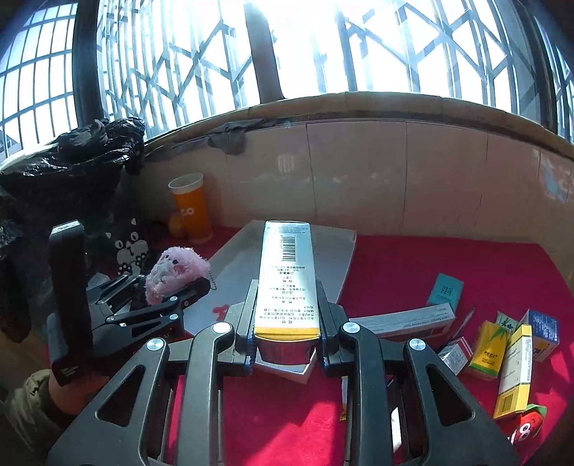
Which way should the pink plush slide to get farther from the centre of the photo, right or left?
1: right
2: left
2: left
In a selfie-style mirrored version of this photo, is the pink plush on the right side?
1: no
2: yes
2: yes
